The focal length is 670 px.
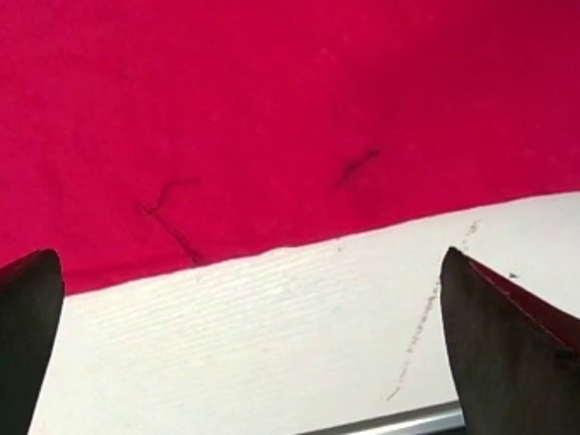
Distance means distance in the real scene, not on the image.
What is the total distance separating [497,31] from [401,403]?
17.3cm

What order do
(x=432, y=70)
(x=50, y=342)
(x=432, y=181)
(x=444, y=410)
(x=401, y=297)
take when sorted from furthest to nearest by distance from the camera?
(x=444, y=410) > (x=401, y=297) > (x=432, y=181) > (x=432, y=70) > (x=50, y=342)

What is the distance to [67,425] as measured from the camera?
356 millimetres

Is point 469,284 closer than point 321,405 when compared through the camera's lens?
Yes

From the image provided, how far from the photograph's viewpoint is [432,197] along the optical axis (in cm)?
26.1

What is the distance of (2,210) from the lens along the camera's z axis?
29.4 cm

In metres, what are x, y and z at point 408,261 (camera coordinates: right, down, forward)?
(0.048, 0.018, 0.277)

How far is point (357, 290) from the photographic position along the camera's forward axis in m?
0.29

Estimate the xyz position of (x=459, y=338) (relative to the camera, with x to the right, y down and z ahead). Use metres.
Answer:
(0.034, 0.024, 0.136)

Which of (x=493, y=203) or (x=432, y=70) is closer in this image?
(x=432, y=70)

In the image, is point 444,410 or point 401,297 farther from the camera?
point 444,410

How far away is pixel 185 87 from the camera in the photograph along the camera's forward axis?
0.833 ft

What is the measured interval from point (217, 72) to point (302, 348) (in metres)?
0.13

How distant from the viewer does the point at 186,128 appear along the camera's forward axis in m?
0.26

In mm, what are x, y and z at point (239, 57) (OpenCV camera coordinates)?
(-19, -59, 245)

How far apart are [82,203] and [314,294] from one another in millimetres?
107

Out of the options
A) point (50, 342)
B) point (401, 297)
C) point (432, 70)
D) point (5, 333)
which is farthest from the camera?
point (401, 297)

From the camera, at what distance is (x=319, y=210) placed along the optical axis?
0.27m

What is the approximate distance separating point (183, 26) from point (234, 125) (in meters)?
0.04

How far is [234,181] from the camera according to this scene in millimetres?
270

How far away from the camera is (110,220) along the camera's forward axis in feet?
0.95

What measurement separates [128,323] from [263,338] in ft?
0.21
